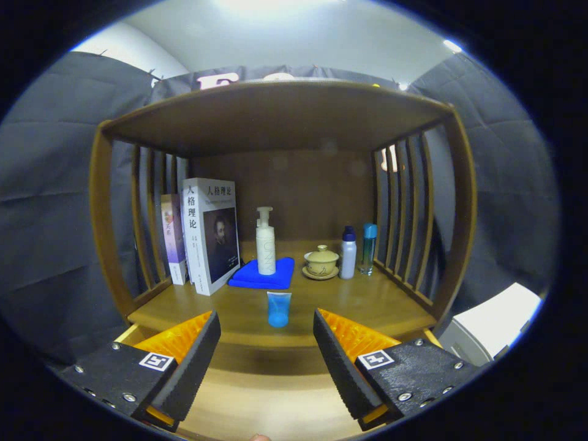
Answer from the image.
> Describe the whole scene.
A fisheye view looks into a brown wooden shelf with slatted sides, set against dark grey fabric. Books, a white pump bottle on a folded cloth, a lidded cup, two bottles and a small tube stand on it. Two black and orange gripper jaws reach in from the bottom of the view.
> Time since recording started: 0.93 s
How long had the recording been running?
The recording had been running for 0.93 s.
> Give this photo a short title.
Gripper facing a wooden shelf
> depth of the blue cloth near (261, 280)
The camera is 41 cm from the blue cloth near (261, 280).
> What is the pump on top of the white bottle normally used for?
It is pressed to dispense the liquid or foam inside the bottle.
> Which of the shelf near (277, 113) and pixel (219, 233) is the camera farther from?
Pixel (219, 233) is the more distant one.
